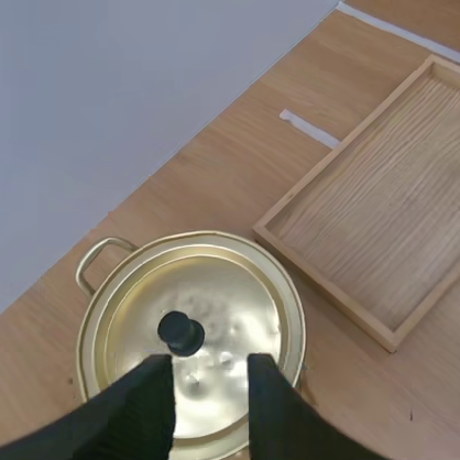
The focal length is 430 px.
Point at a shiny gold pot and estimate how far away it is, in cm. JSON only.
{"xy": [203, 297], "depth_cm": 31.5}
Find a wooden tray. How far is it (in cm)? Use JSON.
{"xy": [384, 225], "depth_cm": 38.0}
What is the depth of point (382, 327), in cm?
33.0
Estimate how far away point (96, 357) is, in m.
0.315
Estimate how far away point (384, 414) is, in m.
0.326
